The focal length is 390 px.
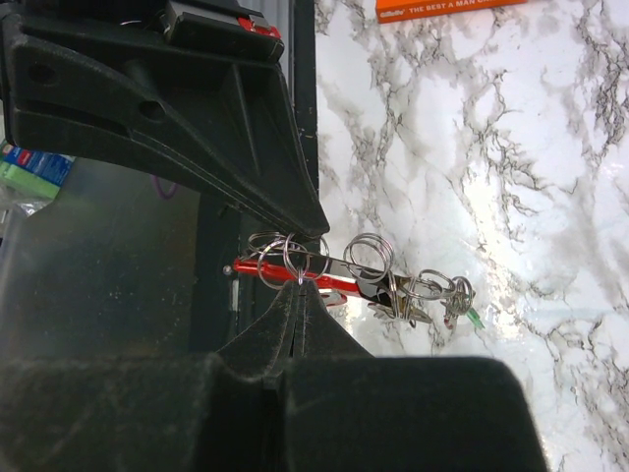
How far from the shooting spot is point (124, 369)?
3.4 cm

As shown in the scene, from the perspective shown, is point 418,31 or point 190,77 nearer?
point 190,77

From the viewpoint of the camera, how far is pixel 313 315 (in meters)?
0.104

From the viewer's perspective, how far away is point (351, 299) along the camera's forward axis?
0.397m

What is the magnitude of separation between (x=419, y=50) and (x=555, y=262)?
0.295 m

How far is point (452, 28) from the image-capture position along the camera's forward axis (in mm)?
464

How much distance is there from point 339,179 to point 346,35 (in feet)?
0.712

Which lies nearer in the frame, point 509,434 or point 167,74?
point 509,434

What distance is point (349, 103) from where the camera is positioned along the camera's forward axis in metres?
0.480

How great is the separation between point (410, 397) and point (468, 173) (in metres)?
0.405

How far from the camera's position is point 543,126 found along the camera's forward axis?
388mm

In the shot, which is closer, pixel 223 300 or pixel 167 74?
pixel 167 74

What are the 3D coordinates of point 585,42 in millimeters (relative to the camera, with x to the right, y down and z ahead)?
(282, -206, 402)

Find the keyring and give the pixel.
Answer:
[287,257]

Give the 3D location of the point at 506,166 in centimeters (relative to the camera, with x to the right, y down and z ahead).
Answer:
(19.2, -7.2, 38.8)

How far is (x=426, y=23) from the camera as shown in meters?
0.480

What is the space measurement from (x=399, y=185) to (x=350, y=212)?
0.201 ft

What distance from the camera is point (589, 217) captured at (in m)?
0.347
